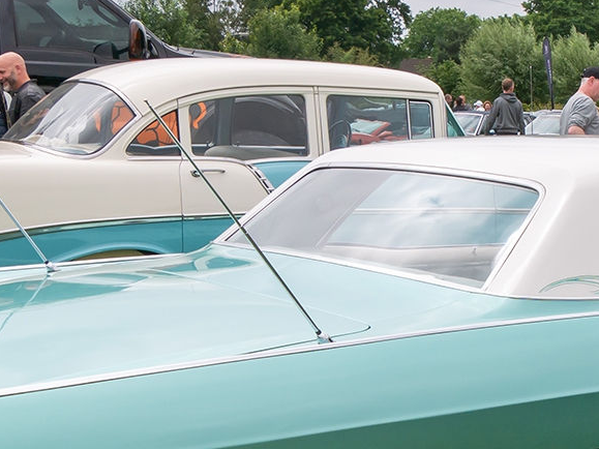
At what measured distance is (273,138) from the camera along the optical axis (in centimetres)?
631

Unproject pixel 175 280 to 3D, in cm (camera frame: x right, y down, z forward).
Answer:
(-34, 16, 318)

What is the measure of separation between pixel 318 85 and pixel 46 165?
1.62 m

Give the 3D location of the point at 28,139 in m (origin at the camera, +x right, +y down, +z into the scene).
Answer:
(-1.41, -0.44, 6.21)

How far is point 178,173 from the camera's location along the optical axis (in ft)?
19.1

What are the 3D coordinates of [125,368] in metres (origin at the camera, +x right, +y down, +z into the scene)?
(-0.34, 0.29, 2.24)

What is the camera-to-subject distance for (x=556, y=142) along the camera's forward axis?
3420 millimetres

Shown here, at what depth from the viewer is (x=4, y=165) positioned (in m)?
5.57

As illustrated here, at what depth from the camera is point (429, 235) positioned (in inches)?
119

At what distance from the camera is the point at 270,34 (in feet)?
192

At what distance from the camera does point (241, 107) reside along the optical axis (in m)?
6.23

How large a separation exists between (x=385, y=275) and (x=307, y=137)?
3.48 metres

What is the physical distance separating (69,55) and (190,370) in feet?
21.7

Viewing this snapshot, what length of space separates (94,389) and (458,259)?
3.62 ft

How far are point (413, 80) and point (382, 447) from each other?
473 cm

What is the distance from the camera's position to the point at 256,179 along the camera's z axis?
599 centimetres

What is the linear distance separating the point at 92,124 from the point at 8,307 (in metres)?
3.14

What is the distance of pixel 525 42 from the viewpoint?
179 feet
